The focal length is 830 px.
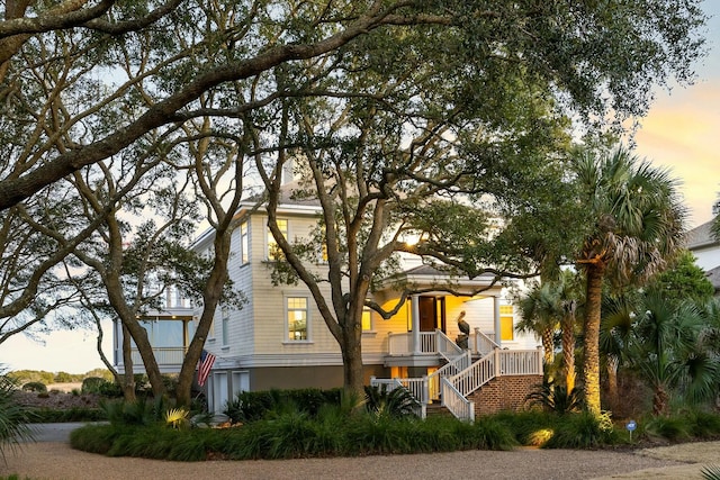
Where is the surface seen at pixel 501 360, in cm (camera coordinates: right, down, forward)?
(438, 373, 2572)

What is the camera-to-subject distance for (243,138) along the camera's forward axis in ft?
49.4

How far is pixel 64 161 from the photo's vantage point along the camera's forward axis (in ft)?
30.6

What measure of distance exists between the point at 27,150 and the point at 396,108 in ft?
28.4

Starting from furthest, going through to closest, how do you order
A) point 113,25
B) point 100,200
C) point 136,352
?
point 136,352 > point 100,200 > point 113,25

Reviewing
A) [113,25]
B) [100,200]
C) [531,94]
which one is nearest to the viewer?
[113,25]

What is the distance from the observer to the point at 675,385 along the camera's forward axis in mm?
20188

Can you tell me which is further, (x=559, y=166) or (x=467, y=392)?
(x=467, y=392)

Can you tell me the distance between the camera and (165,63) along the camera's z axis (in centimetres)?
1733

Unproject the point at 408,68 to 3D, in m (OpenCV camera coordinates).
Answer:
(0.94, -3.32, 15.97)

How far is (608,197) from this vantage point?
61.8 feet

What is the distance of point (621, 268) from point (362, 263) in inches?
244

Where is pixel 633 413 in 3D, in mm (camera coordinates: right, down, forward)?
(7579, 4793, 22938)

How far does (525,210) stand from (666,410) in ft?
24.4

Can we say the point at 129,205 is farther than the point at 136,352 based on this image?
No

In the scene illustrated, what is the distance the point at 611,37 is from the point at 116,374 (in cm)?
1961

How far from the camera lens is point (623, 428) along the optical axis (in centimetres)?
1794

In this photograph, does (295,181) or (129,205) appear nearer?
(129,205)

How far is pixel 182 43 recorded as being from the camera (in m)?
17.3

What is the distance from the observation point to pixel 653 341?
20.0 m

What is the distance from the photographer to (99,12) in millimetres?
9125

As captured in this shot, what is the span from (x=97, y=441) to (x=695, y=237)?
39553 mm

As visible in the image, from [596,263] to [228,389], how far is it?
59.9ft
